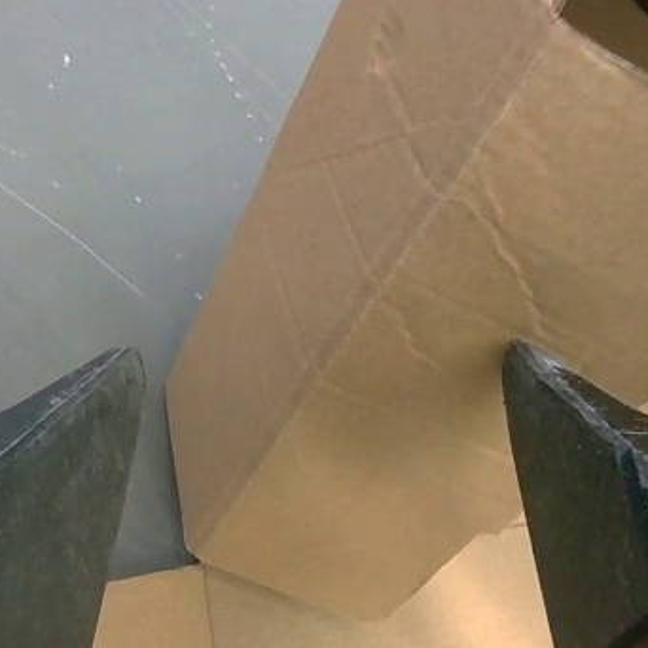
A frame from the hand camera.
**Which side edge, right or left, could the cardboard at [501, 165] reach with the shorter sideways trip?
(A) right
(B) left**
(A) right

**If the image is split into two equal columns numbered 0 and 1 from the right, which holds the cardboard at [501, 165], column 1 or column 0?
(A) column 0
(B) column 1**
(A) column 0

